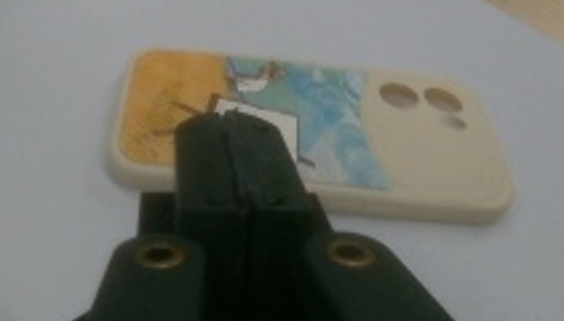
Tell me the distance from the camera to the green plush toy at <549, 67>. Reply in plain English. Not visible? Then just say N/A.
N/A
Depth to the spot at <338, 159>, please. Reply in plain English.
24.9cm, roughly.
